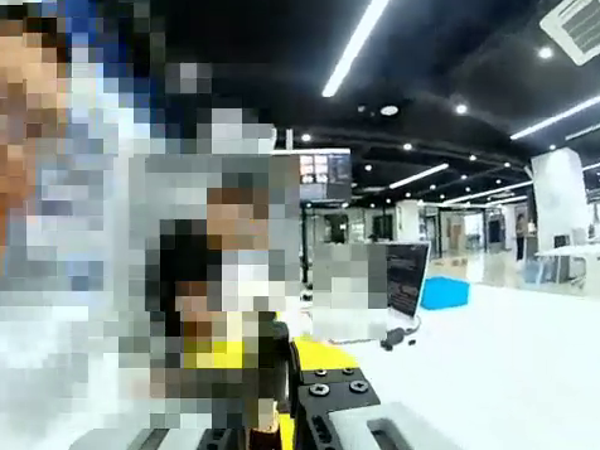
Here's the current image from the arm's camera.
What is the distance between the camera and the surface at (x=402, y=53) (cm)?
Estimated at 217.2 centimetres.
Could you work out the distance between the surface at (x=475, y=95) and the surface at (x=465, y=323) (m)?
Roughly 3.368 metres in a straight line.
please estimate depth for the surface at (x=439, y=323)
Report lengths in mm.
It's about 738 millimetres away.
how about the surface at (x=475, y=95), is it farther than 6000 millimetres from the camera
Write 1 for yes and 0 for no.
0
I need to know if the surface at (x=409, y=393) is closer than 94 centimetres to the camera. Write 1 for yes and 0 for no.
1
